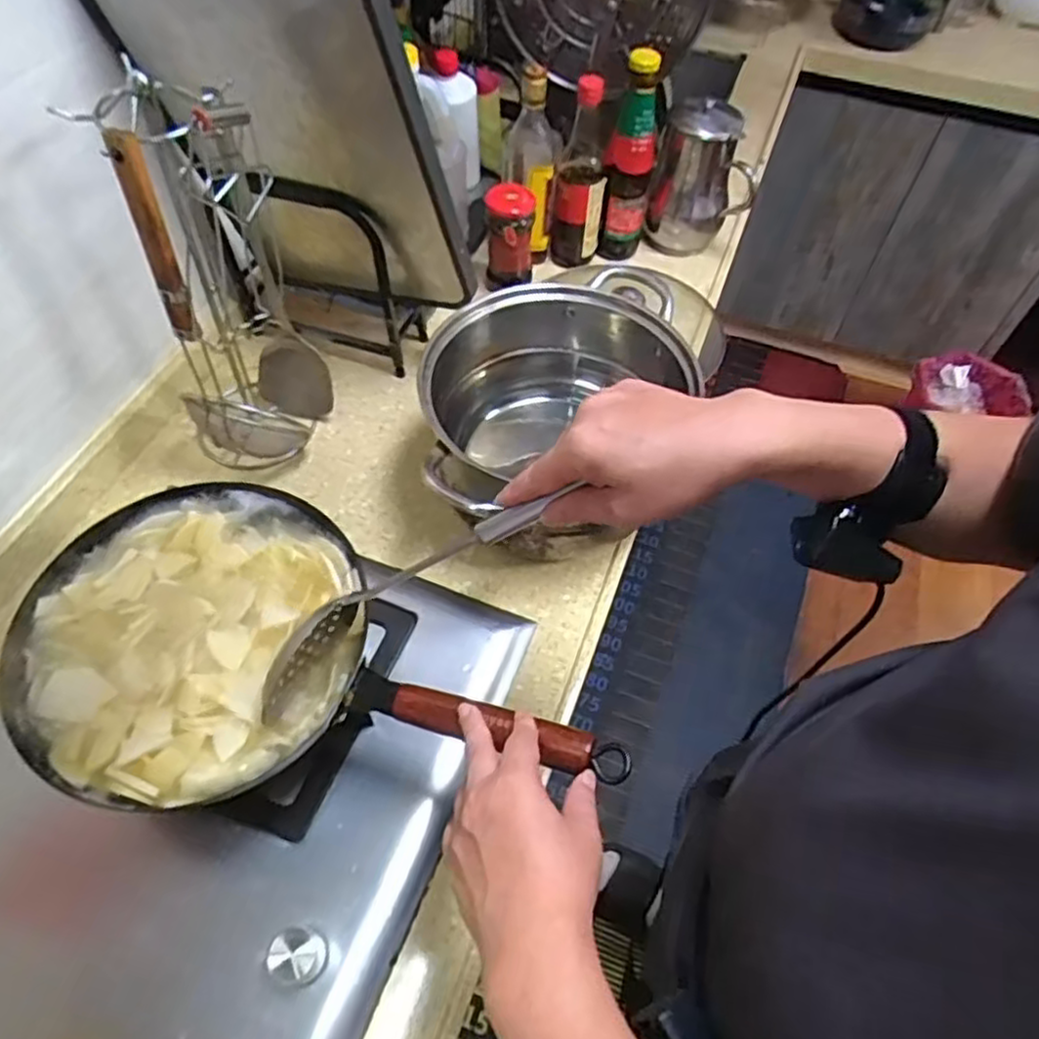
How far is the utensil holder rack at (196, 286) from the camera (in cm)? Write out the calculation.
Edges: (123, 55), (303, 451)
True size ≈ 44.0 cm
Size in pixels = √((303 − 123)² + (451 − 55)²) = 435 px
Focal length ≈ 720 px
Distance = focal length × true size ÷ size in pixels = 720 × 44.0 ÷ 435 = 72.8 cm
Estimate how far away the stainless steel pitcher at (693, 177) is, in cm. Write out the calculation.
Edges: (721, 99), (684, 257)
True size ≈ 23.5 cm
Size in pixels = √((721 − 684)² + (257 − 99)²) = 162 px
Distance = focal length × true size ÷ size in pixels = 720 × 23.5 ÷ 162 = 104.4 cm
